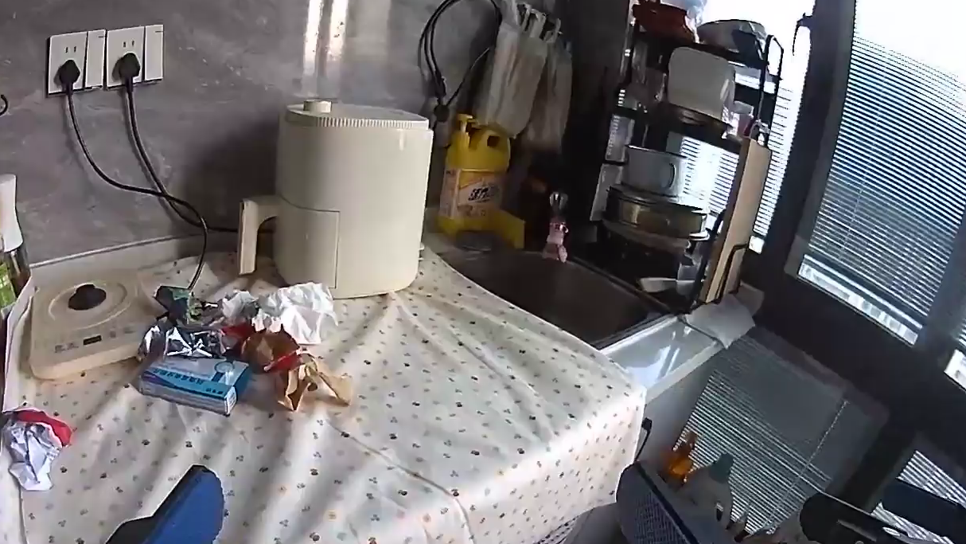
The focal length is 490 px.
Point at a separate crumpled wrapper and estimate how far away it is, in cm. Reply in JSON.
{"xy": [33, 443], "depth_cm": 32.1}
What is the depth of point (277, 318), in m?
0.533
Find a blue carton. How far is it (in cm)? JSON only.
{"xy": [192, 378], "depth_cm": 46.1}
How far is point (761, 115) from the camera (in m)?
0.673
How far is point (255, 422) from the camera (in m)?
0.456
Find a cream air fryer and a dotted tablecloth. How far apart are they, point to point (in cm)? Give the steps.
Cream air fryer: pixel (350, 199), depth ≈ 60.8 cm
Dotted tablecloth: pixel (387, 459), depth ≈ 43.8 cm
Difference in the image plane ≈ 29.1 cm
Depth difference = 60.8 − 43.8 = 17.0 cm
Straight-line distance = √(difference in the image plane² + depth difference²) = √(29.1² + 17.0²) = 33.7 cm
